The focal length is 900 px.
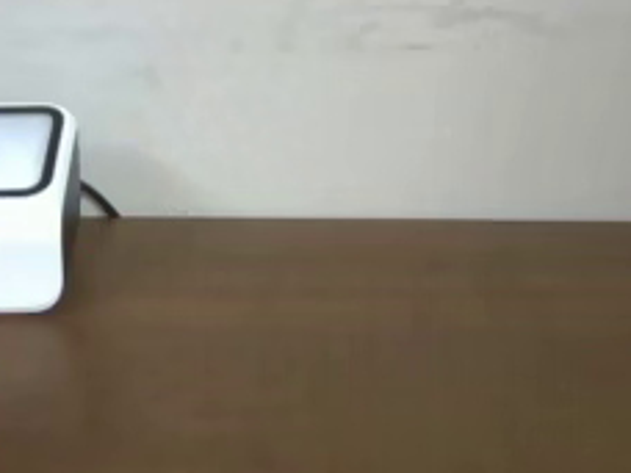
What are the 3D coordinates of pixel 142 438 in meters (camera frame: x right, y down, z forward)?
(-0.079, 0.092, 0.398)

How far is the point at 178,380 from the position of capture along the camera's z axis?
445 mm

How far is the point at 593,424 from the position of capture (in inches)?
17.03

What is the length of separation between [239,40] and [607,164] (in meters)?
0.253

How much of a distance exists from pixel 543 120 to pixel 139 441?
1.174 feet

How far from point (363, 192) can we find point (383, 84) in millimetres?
75

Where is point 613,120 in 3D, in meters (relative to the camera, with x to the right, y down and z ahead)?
(0.182, -0.071, 0.627)

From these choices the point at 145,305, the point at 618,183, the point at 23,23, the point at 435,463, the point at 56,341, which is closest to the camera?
the point at 435,463

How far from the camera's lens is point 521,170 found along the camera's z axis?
639 millimetres

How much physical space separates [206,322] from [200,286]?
0.045m

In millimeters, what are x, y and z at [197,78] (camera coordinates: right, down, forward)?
(-80, -104, 601)

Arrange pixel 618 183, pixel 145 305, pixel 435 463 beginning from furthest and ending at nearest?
1. pixel 618 183
2. pixel 145 305
3. pixel 435 463

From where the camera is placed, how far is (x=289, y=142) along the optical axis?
0.622 m

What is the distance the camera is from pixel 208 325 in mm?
498

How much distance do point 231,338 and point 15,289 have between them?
0.125 metres

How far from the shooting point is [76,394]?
425mm

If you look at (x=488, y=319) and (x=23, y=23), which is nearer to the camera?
(x=488, y=319)

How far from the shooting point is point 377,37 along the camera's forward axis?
23.51 inches

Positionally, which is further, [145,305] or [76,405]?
[145,305]

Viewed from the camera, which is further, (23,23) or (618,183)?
(618,183)

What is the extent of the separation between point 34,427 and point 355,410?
0.151m

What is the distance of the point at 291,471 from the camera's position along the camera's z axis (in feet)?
1.257

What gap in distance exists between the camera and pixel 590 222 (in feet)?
2.142
